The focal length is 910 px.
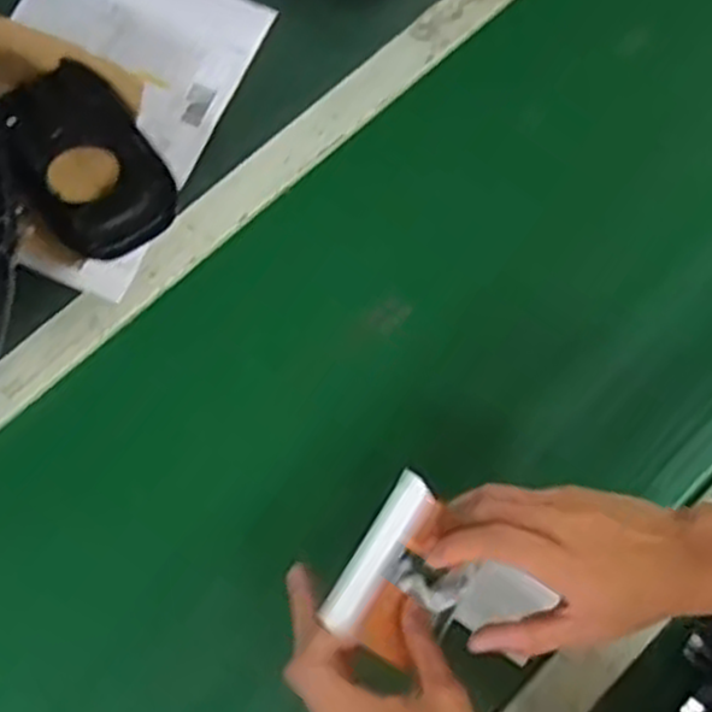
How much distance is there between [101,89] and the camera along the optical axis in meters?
0.68

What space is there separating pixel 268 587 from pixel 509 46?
528mm

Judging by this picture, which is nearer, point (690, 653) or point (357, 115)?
point (690, 653)

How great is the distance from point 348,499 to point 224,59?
401 millimetres

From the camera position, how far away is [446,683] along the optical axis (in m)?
0.52

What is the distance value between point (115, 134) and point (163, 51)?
0.13m

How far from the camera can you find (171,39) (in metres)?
0.78

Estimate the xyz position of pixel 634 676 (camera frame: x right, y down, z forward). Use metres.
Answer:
(0.190, 0.218, 0.637)

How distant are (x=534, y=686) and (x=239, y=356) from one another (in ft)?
1.20

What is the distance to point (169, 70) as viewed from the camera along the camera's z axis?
771 mm

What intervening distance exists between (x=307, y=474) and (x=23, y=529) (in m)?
0.24

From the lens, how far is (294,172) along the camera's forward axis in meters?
0.76

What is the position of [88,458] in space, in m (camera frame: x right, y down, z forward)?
(-0.233, 0.089, 0.804)

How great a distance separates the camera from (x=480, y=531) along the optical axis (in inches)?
19.82

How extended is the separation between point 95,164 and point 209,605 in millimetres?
379

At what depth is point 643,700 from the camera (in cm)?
63.4

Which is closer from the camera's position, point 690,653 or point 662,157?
point 690,653

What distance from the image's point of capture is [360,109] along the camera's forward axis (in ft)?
2.51

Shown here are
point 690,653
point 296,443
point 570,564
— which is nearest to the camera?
point 570,564

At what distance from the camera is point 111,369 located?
816 millimetres

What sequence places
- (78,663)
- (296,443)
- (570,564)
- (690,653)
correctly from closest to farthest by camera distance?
(570,564)
(690,653)
(78,663)
(296,443)

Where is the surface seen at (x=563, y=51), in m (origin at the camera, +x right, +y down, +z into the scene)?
(0.191, -0.281, 0.830)

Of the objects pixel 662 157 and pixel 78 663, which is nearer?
pixel 78 663
